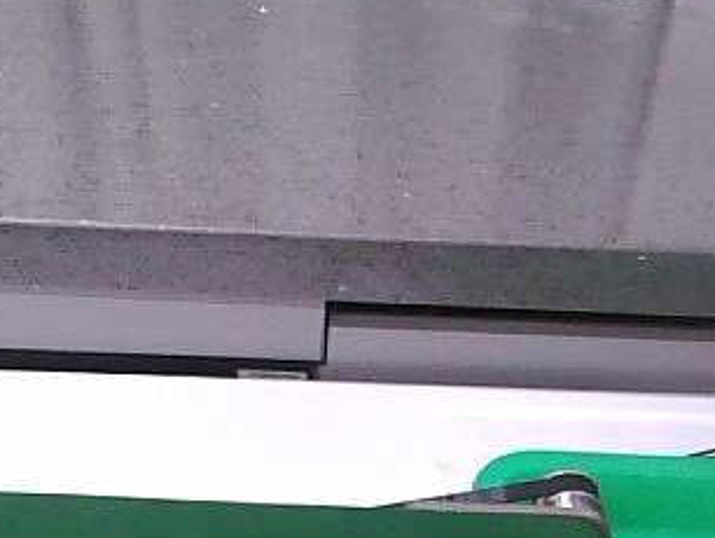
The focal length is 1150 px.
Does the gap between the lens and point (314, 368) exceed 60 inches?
No.
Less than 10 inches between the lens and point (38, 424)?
No.
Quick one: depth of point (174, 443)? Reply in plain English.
That's 22.8 inches.
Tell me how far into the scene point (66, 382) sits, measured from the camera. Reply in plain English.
Roughly 24.2 inches.
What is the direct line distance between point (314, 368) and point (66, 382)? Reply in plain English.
Best guess: 5.4 inches.
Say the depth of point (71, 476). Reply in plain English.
It's 21.7 inches away.
